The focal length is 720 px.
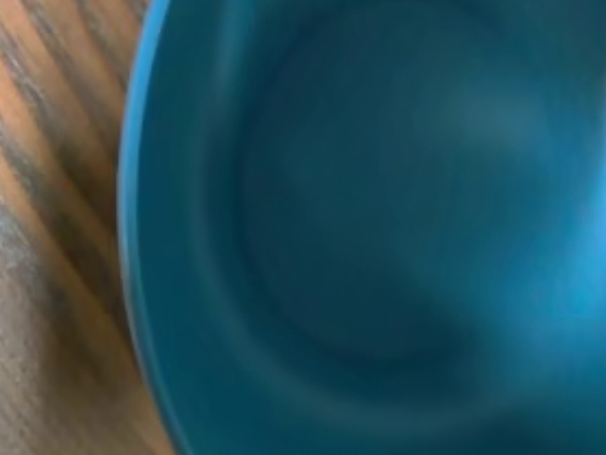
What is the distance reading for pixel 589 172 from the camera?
0.20 meters

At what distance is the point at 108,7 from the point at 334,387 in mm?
103

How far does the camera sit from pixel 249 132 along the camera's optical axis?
165 millimetres

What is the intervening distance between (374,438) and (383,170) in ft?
0.22

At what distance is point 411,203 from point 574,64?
0.187ft

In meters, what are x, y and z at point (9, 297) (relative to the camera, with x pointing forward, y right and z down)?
(0.148, -0.063, 0.015)

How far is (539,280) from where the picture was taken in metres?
0.20

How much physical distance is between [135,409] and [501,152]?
115 millimetres

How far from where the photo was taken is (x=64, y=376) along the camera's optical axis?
6.09 inches

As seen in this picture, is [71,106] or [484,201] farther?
[484,201]

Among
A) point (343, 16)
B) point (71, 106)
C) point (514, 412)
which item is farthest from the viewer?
point (514, 412)

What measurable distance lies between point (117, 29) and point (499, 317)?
0.405 ft

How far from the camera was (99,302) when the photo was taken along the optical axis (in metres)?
0.16

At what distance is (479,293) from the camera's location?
196 millimetres

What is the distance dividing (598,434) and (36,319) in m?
0.14

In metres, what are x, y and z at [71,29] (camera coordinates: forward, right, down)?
(0.148, -0.048, -0.041)

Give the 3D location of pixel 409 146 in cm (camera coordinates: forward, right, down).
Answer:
(18.3, 2.6, -2.0)

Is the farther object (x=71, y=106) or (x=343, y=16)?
(x=343, y=16)

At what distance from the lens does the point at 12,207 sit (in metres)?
0.15

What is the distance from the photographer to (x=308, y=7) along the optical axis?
16.5 cm

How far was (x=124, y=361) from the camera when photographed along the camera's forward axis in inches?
6.30

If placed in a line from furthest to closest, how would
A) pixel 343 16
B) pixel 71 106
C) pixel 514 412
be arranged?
pixel 514 412, pixel 343 16, pixel 71 106

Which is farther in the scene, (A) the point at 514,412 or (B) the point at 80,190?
(A) the point at 514,412
